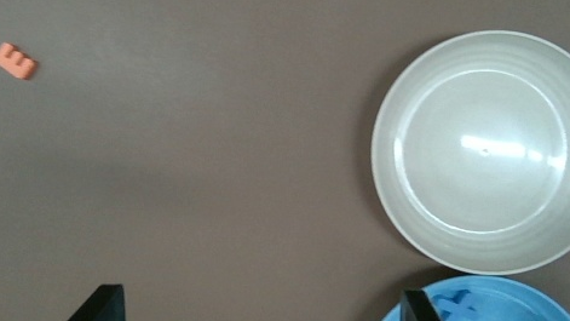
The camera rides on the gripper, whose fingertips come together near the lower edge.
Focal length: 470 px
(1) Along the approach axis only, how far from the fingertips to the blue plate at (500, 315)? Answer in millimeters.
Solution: 226 millimeters
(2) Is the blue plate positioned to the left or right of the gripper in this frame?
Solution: right
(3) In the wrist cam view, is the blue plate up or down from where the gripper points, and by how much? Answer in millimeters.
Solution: down 113 millimeters
